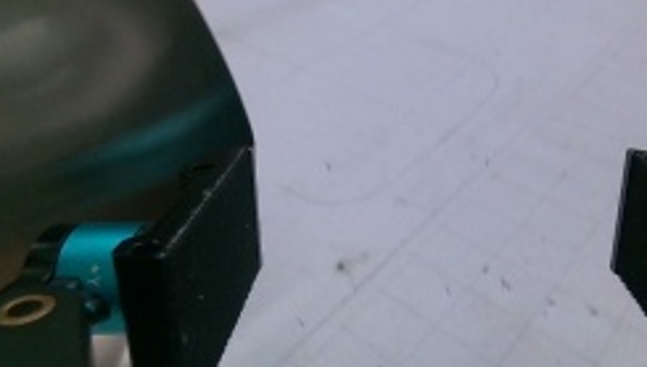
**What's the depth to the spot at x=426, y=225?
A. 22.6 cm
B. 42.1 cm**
A

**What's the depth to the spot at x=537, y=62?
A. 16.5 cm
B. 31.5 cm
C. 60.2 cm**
B

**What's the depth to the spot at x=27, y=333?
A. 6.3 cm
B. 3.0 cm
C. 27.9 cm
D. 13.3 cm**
A

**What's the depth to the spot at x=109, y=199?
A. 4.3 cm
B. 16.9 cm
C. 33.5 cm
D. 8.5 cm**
B

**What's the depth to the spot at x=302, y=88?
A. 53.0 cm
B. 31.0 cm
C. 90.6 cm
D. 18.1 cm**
B

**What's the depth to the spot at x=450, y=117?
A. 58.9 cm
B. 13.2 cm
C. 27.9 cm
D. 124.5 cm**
C

